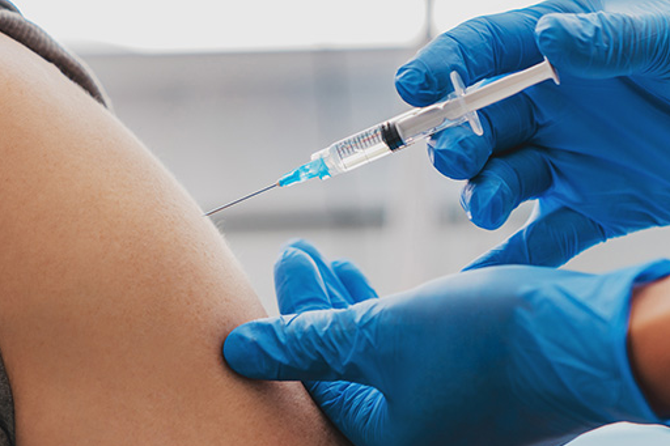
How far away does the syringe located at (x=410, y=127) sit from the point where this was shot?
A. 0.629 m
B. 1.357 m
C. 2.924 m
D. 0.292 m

D

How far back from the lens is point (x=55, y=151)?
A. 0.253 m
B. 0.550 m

A

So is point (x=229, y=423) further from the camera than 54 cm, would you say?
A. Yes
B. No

B

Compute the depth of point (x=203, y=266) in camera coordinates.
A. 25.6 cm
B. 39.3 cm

A

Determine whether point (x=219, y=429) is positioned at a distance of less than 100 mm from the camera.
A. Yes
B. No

B

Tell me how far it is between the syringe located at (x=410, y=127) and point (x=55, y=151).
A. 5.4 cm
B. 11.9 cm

B

